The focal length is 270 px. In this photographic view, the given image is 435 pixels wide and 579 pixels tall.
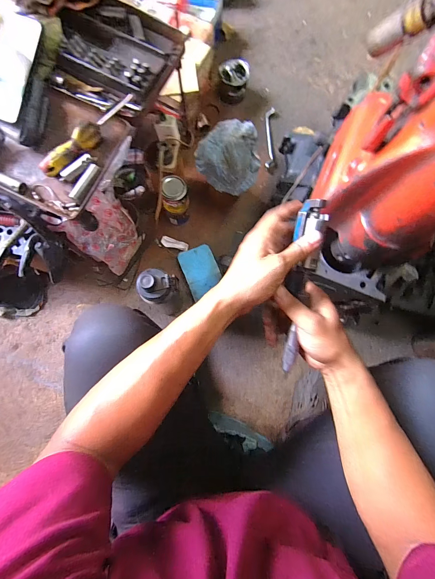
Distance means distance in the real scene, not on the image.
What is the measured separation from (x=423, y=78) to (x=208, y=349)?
1.085ft

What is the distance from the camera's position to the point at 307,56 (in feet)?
3.191

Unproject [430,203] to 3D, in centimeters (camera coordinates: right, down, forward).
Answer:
(21.5, -8.7, 27.7)

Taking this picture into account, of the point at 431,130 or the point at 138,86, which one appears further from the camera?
the point at 138,86

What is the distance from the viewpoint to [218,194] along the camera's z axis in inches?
32.63

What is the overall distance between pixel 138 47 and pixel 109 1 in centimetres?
12.2

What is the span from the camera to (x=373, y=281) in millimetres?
495

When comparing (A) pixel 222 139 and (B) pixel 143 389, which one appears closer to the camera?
(B) pixel 143 389

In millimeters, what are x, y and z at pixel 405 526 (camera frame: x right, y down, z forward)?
(206, 260, 300)

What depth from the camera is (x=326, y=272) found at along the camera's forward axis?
494mm

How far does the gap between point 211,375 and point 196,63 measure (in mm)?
848

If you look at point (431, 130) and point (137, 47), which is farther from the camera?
point (137, 47)

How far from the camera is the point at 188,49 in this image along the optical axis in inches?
28.92

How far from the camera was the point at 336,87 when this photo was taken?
0.963m

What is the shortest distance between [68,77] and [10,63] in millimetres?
215

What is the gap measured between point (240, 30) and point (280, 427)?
1.334m

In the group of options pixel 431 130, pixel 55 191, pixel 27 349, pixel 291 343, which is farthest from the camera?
pixel 27 349

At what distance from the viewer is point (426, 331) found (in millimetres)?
758

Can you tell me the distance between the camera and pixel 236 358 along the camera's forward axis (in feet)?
2.552

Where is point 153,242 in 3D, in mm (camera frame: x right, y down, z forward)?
(-187, -138, 806)

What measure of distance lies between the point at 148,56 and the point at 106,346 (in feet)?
1.664

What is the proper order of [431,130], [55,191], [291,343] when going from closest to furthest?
[431,130] < [291,343] < [55,191]

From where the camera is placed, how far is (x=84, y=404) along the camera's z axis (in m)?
0.296
